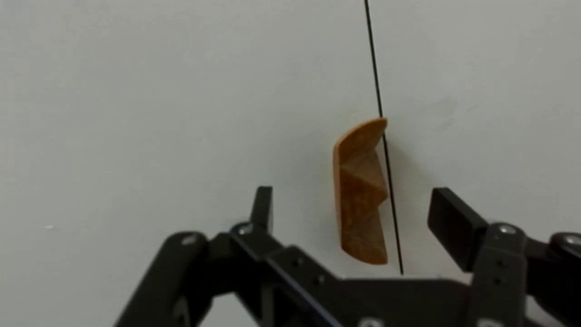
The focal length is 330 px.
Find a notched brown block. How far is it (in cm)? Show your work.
Pixel: (360, 195)
Opposite edges: (359, 124), (361, 261)
Apparent size = √((361 - 359)² + (261 - 124)²) = 137 px
True size ≈ 6.8 cm
Depth = focal length × true size / apparent size = 330 × 6.8 / 137 = 16.4 cm
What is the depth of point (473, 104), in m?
0.170
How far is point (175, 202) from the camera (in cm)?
18.7
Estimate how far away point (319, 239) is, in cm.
19.3
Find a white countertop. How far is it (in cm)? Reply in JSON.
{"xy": [136, 113], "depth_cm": 17.3}
